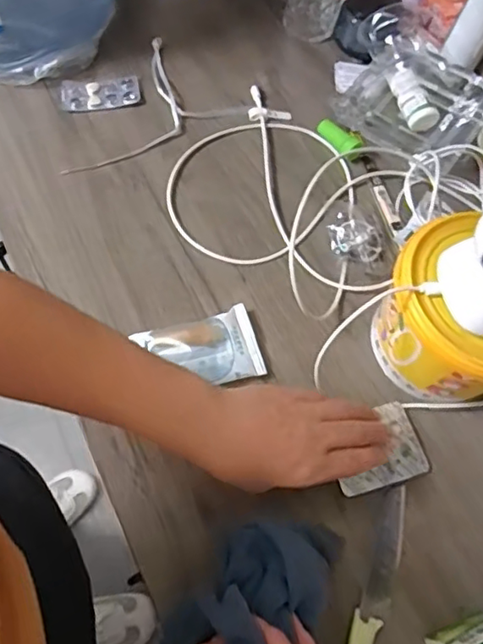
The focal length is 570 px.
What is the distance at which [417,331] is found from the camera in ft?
1.481

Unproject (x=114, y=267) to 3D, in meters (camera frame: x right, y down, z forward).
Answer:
(-0.126, -0.054, 0.556)

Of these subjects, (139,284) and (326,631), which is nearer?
(326,631)

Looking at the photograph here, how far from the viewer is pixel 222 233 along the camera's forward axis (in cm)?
58.1

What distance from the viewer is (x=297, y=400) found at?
1.485 ft

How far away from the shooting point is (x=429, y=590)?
19.59 inches

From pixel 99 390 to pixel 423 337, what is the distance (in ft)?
0.785

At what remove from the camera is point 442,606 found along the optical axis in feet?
1.614

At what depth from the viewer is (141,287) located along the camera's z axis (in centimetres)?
55.3

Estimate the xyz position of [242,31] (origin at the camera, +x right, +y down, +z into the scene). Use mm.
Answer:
(3, -376, 699)

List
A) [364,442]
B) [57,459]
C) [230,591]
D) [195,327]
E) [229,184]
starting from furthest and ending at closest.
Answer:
[57,459] > [229,184] > [195,327] > [364,442] > [230,591]

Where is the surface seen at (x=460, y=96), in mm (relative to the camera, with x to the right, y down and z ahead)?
(256, -265, 668)

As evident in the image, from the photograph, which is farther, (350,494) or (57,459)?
(57,459)

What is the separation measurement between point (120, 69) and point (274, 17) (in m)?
0.213

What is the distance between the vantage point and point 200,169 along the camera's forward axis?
613mm

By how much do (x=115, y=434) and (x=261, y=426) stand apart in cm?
14.2

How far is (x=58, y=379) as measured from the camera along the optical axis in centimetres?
37.5

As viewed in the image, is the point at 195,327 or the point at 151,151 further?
the point at 151,151

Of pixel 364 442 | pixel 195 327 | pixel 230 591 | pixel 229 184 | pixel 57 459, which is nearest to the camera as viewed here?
pixel 230 591

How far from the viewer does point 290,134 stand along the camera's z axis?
25.18 inches

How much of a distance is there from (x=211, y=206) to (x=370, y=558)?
0.340m

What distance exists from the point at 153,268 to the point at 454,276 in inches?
10.68

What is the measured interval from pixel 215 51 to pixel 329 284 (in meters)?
0.351
